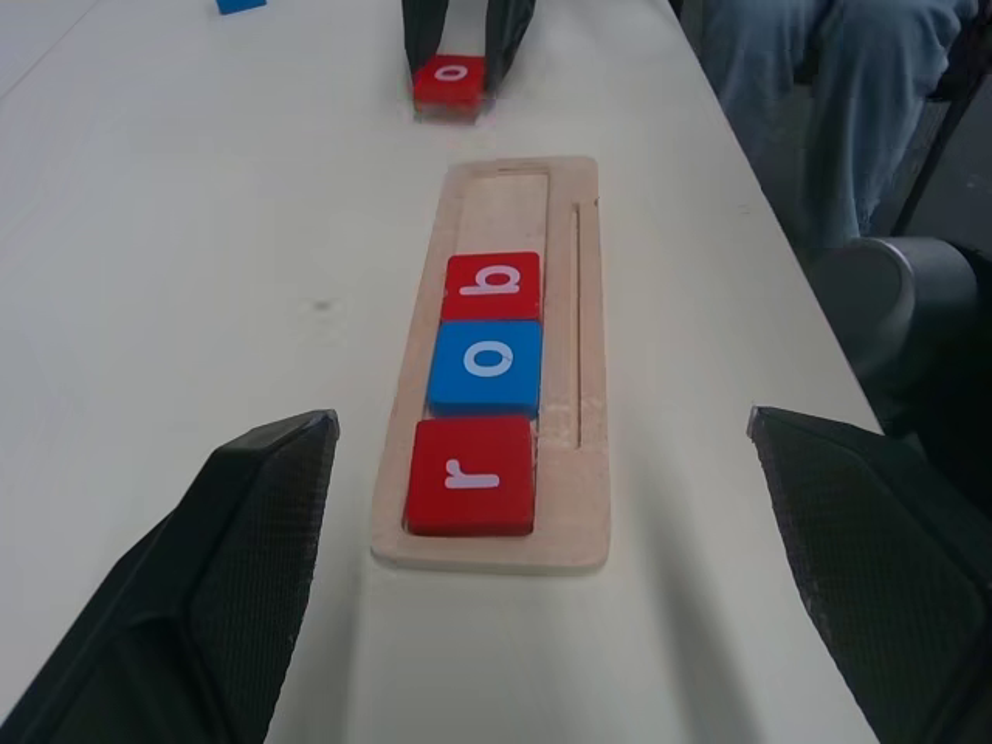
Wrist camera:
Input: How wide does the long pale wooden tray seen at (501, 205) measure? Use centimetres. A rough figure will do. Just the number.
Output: 6
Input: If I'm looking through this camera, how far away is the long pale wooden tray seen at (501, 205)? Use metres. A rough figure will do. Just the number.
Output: 0.22
